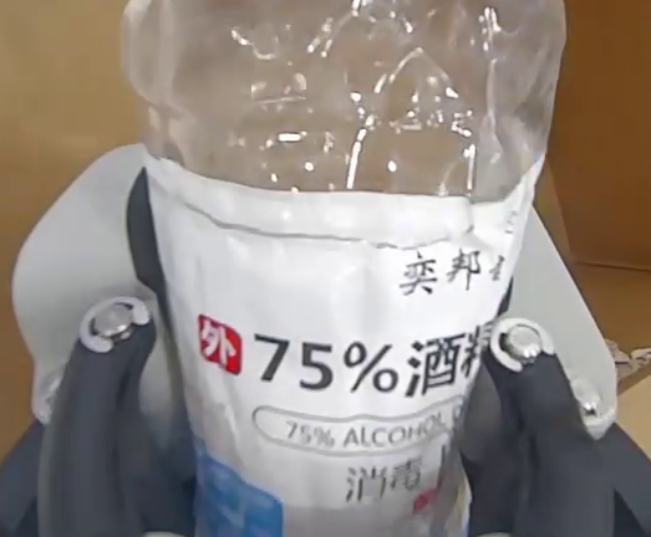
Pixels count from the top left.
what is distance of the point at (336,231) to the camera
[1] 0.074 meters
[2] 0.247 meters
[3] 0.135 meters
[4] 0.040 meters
[1] 0.074 meters
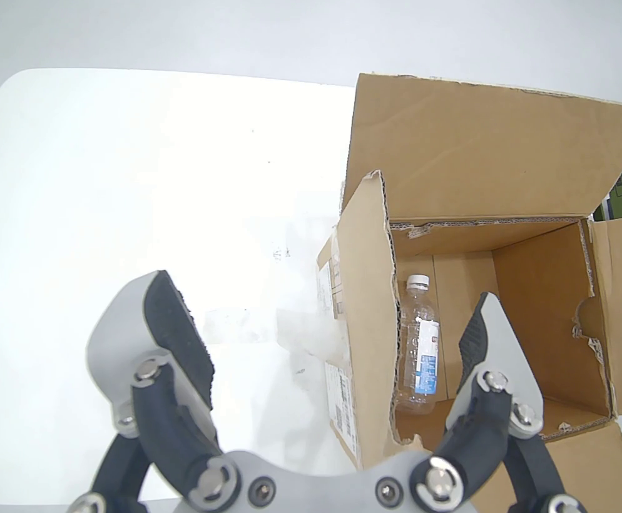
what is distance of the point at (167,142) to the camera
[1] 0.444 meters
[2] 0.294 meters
[1] 0.444 meters
